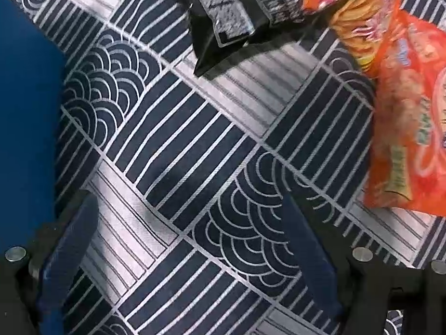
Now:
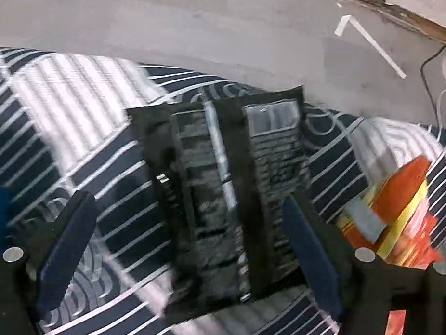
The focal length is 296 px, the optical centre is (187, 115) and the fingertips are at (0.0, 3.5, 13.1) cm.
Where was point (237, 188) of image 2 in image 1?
out of view
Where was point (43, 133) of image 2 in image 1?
[86, 7]
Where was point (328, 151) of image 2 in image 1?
out of view
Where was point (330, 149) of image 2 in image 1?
out of view
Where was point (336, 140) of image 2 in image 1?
out of view
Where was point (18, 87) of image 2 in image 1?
out of view
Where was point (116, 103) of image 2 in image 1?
out of view
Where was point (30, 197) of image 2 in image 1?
[83, 49]
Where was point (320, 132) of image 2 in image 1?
out of view
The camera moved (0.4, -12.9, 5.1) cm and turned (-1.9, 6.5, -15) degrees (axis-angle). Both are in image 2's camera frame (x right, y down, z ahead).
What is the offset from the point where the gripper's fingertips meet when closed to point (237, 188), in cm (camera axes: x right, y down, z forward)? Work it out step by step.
In image 1: out of view, so can't triangulate
Estimated depth ≈ 12.3 cm
Right of the camera = (x - centre x) * depth / focal length = (237 - 187) * 12.3 / 296 = 2.1 cm
Down from the camera = (y - centre y) * depth / focal length = (188 - 115) * 12.3 / 296 = 3.0 cm
From the fingertips = (right, down, depth) - fingertips = (2.1, 3.0, 12.3) - (0.0, 3.5, 13.1) = (2.1, -0.5, -0.8) cm
If I closed now, would that point be between the fingertips? maybe
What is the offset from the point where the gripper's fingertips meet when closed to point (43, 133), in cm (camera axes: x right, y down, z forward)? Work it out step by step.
In image 1: (86, 7)
Lens distortion: too large to triangulate
Estimated depth ≈ 15.9 cm
Right of the camera ≈ -8.5 cm
Down from the camera ≈ 1.0 cm
From the fingertips = (right, down, depth) - fingertips = (-8.5, 1.0, 15.9) - (0.0, 3.5, 13.1) = (-8.5, -2.5, 2.8) cm
If I closed now, would that point be between the fingertips? no
